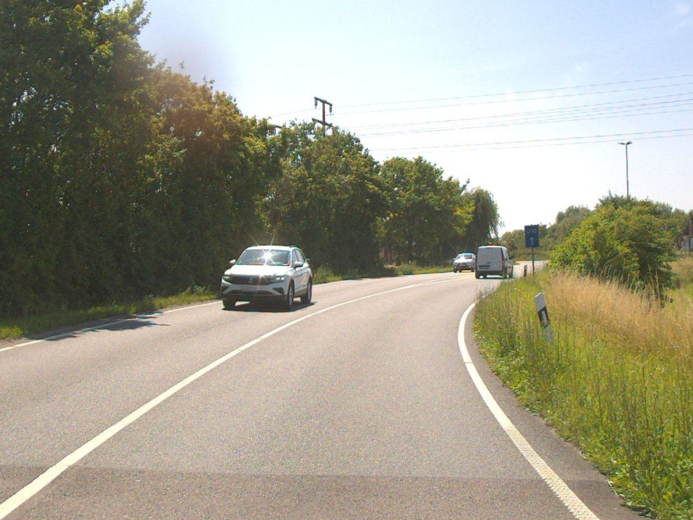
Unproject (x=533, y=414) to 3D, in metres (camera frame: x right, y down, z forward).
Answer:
(1.88, 1.48, 8.55)

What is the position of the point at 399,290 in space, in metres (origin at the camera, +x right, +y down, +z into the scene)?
(2.11, 1.13, 33.50)

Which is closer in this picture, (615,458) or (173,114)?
(615,458)

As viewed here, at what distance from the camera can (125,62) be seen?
19.6 metres

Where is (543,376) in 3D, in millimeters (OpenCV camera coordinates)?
(2097, 1185, 9103)

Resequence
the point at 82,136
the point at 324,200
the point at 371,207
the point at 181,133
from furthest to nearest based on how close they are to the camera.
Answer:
the point at 371,207 > the point at 324,200 > the point at 181,133 > the point at 82,136

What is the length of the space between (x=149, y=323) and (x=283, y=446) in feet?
37.5

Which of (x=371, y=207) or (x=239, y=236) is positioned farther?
(x=371, y=207)

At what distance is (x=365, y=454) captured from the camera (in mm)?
6734

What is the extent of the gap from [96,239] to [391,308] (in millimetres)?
8363

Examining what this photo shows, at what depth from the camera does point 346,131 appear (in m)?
49.9

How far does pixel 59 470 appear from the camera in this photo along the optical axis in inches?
233

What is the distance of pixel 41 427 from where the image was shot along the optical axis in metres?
7.49

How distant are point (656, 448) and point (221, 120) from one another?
2620cm

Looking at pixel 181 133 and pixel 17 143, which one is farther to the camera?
pixel 181 133

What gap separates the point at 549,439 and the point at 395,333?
994 cm

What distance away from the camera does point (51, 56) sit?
60.4 feet

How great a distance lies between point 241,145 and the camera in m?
31.4

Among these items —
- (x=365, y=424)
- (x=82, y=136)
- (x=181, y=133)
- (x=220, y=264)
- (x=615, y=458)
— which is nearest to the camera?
(x=615, y=458)

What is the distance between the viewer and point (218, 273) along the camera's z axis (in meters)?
32.2

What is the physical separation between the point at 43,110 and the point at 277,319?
703 centimetres

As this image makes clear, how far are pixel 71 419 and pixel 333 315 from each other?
522 inches

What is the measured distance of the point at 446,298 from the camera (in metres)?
29.3
